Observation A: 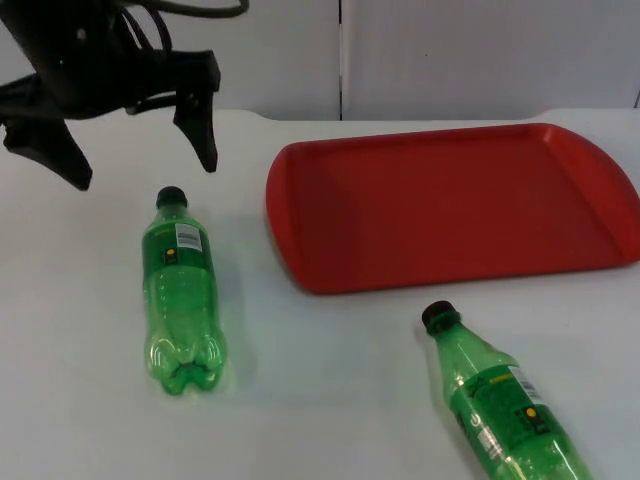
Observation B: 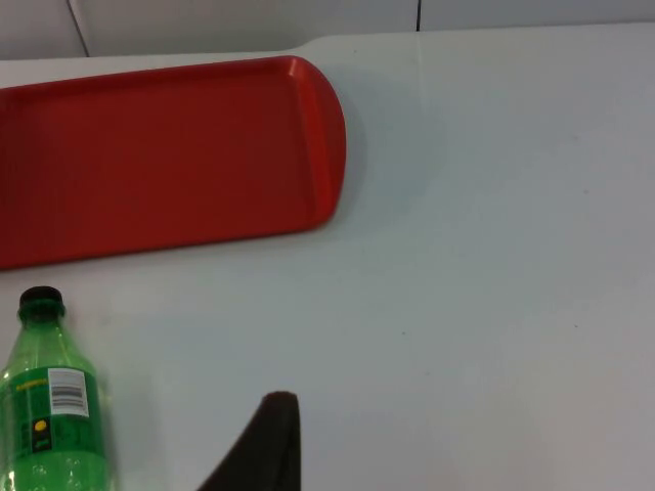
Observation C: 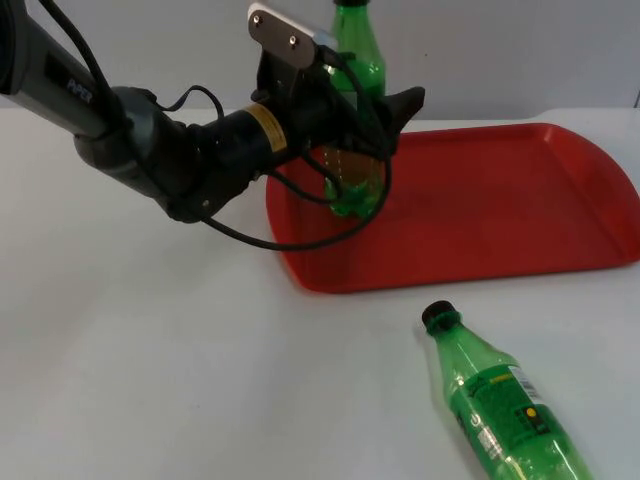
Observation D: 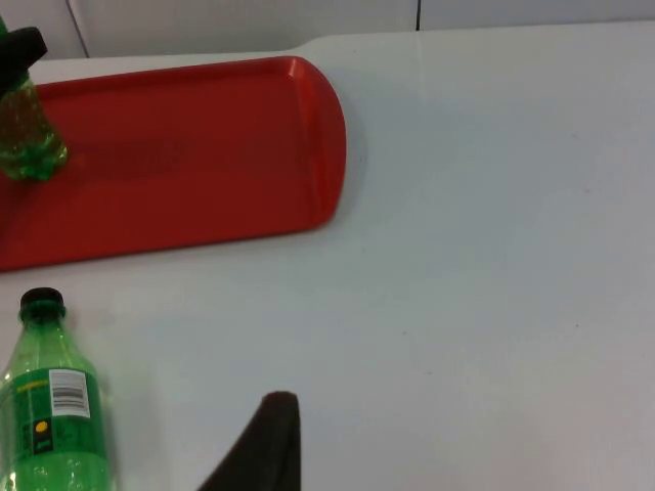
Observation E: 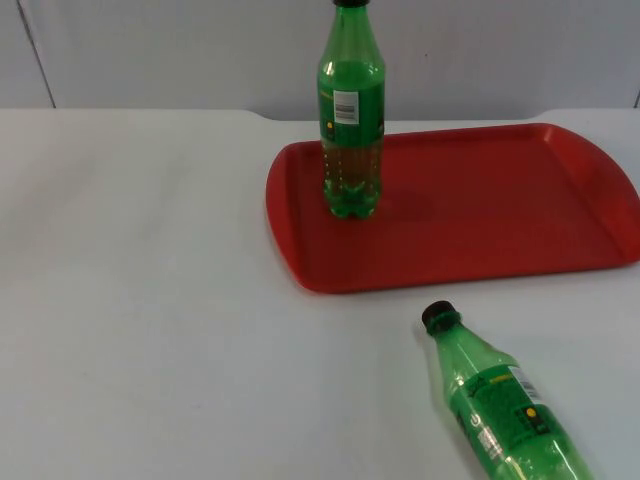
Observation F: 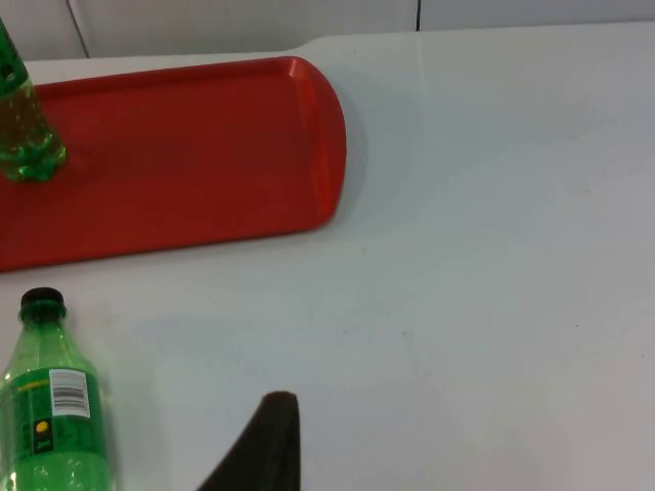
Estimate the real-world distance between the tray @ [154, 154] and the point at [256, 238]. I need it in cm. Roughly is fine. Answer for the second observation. 15
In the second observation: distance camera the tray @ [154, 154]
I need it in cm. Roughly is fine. 60
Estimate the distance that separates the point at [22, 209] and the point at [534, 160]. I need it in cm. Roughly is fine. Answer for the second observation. 46
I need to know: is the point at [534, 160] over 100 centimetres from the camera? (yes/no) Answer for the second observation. No.
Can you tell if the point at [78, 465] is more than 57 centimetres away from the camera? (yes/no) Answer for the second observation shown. No.
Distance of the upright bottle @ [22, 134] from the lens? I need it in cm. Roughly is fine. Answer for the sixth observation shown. 55
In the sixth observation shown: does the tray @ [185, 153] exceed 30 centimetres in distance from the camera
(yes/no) Yes.
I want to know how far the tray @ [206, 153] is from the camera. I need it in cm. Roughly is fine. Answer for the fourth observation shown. 60
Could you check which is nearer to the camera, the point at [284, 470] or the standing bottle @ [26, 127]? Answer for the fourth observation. point at [284, 470]
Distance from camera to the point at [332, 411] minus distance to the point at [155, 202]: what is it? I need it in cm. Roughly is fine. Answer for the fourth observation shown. -14
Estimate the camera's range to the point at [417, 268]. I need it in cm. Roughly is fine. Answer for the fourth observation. 50
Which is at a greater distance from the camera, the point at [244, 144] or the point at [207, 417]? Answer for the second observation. point at [244, 144]
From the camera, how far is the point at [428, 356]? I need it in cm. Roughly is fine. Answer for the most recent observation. 45
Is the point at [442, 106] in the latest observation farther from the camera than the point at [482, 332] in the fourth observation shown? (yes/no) Yes.
